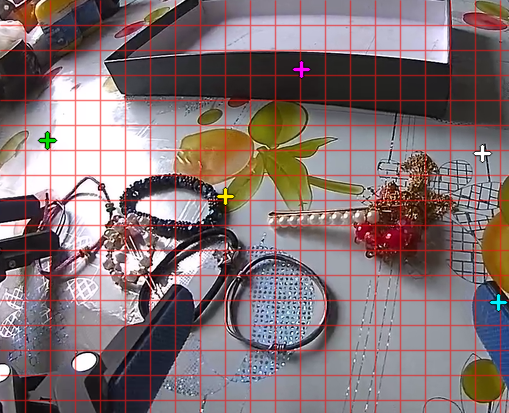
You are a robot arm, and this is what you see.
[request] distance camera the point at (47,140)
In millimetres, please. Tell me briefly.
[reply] Estimated at 311 mm.
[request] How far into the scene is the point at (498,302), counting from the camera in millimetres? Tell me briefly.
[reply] Somewhere near 78 mm.
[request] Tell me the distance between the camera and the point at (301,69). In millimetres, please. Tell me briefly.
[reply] I'd say 213 mm.
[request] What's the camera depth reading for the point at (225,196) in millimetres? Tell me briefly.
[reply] It's about 199 mm away.
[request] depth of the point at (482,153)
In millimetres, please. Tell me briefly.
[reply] Roughly 171 mm.
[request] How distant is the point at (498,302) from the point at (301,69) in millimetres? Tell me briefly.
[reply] Straight line: 184 mm.
